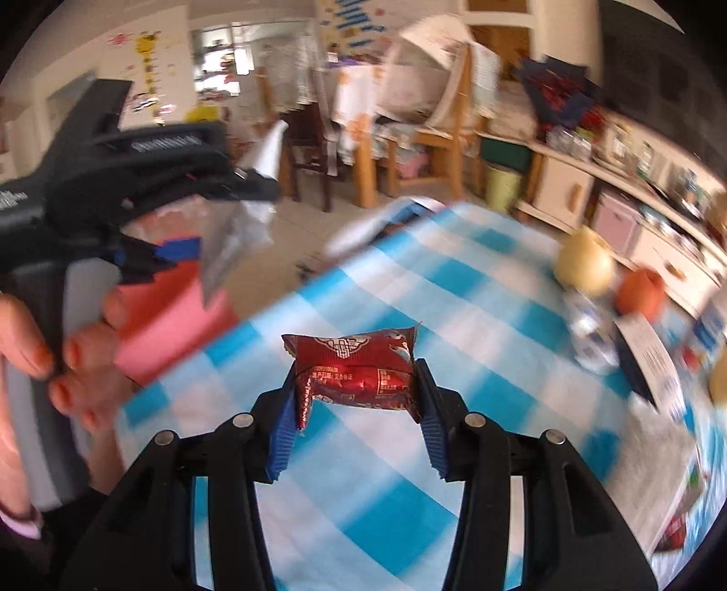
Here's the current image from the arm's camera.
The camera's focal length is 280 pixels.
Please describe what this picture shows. A black gripper holds a small shiny packet above a table with a checked cloth, while a hand grips a black and grey handheld device at the left and household furniture fills the background.
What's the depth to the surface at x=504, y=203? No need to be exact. The range from the camera to the surface at x=504, y=203 is 52 in.
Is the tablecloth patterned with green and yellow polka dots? No, the tablecloth has a blue and white checked pattern.
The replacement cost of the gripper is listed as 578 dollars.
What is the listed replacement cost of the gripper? The listed replacement cost of the gripper is 578 dollars.
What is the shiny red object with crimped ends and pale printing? A small sealed packet.
